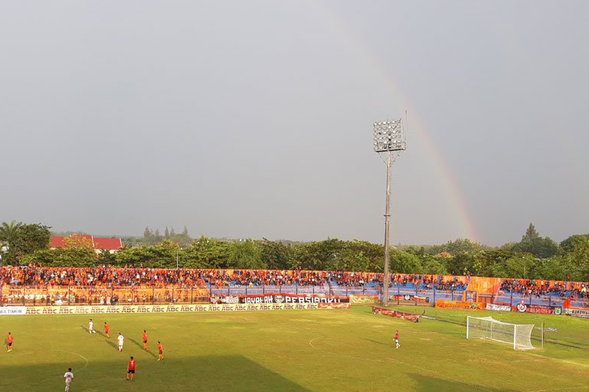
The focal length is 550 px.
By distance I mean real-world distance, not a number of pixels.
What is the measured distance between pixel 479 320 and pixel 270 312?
26574 millimetres

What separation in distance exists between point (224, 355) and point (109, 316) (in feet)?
91.6

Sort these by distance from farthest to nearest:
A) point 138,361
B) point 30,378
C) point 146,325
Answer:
1. point 146,325
2. point 138,361
3. point 30,378

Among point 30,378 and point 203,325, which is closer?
point 30,378

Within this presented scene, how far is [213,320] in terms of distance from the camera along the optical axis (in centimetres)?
6088

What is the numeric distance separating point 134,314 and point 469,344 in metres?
39.0

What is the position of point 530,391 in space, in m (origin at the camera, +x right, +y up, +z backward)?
(13.77, -11.45, -31.44)

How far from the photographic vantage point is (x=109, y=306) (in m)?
66.7

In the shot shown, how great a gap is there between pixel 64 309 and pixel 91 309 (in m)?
3.04

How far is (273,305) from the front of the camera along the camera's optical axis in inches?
2965

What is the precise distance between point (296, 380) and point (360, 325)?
28.6 metres

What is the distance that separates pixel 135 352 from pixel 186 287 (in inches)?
1383

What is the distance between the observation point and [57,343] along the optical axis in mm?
43579

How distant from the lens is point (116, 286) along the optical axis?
228 ft

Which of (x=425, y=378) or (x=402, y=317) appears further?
(x=402, y=317)

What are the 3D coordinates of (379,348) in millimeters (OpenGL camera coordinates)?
(7110, -12743, -45325)

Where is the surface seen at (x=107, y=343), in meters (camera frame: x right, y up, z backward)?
(-15.20, -12.00, -44.74)

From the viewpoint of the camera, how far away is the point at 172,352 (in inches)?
1618

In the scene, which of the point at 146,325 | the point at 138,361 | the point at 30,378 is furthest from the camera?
the point at 146,325

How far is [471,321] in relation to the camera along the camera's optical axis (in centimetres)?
5858

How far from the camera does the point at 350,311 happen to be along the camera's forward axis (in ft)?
248

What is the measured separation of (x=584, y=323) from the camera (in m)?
66.6
